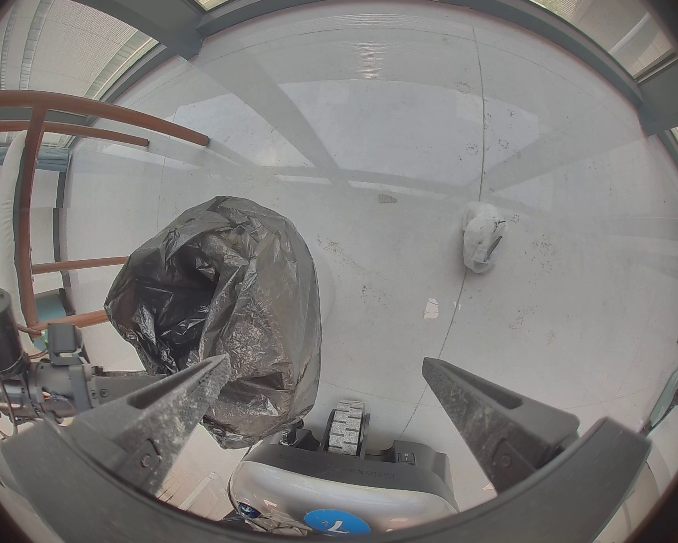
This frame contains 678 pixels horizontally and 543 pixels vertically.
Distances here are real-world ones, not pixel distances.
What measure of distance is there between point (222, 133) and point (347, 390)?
62.7 cm

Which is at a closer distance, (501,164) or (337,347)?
(501,164)

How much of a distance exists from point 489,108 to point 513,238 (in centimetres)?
22.8

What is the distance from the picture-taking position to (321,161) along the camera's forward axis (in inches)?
12.72

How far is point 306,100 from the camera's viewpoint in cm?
30.2

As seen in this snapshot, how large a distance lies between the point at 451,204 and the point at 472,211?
0.116 ft

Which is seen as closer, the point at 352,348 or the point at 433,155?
the point at 433,155

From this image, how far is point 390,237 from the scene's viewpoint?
327 millimetres

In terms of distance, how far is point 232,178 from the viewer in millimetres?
362

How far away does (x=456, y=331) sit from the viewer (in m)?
0.33

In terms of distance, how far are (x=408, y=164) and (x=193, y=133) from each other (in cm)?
43.1

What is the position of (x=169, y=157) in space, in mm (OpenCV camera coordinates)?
(-445, -300, 382)

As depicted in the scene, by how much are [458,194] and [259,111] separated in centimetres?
41.1

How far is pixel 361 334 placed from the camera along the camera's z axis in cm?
37.3

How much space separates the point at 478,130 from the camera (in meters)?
0.25

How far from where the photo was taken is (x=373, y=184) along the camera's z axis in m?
0.32

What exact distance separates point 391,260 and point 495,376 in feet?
1.08

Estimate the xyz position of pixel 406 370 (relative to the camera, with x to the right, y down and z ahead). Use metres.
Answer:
(0.134, 0.195, 0.368)

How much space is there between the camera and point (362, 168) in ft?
1.02

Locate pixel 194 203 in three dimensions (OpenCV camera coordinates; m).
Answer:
(-0.336, -0.157, 0.390)
